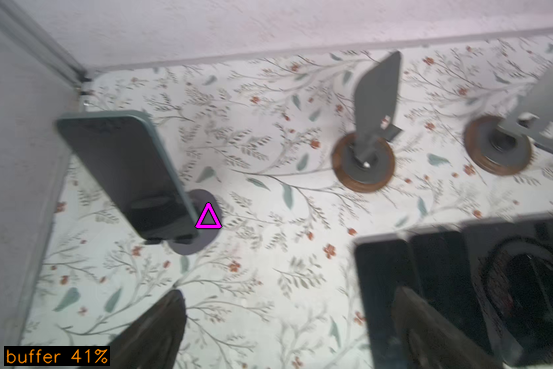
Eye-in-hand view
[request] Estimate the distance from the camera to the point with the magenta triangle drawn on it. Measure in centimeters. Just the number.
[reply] 31.7
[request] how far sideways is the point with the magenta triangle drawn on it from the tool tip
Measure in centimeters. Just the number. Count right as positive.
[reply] -11.7
